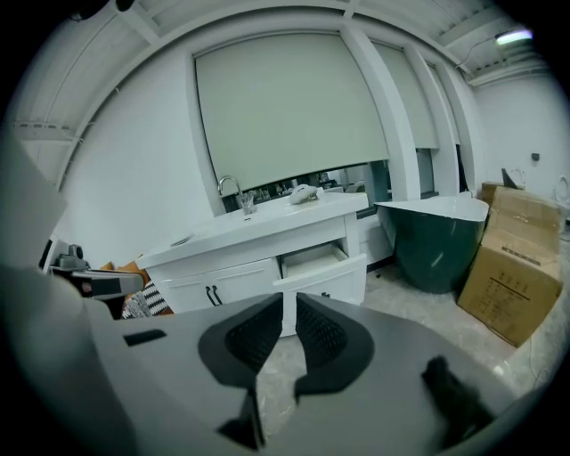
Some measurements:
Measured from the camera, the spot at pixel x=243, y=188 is 41.6 in away.
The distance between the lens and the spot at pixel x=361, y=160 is 41.0 in.
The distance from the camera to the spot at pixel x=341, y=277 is 15.1 in.
